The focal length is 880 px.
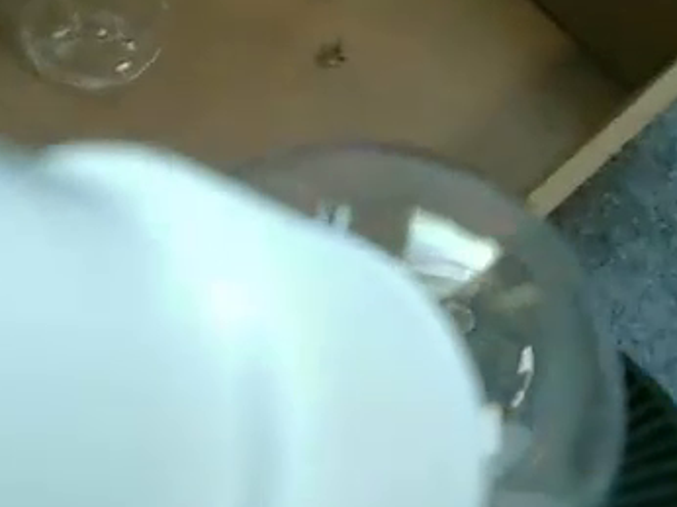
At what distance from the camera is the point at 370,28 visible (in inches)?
9.25

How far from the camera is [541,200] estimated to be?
0.18m

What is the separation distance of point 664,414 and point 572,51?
157 mm

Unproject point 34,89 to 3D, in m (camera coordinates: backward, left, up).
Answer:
(-0.219, 0.076, 0.041)

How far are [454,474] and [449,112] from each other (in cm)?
16.2

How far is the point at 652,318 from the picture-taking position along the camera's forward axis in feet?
0.73

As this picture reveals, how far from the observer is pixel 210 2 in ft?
0.76

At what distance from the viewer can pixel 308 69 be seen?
0.23 m

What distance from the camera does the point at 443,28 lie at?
0.24 m

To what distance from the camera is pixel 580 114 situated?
0.765ft

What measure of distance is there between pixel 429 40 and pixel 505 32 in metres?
0.02

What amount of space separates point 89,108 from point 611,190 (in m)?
0.14

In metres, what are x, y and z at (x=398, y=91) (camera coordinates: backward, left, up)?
(-0.230, -0.016, 0.043)

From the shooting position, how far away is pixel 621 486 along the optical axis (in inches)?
3.79

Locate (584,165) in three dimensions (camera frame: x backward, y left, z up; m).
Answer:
(-0.189, -0.053, 0.019)

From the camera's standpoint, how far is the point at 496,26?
239 millimetres
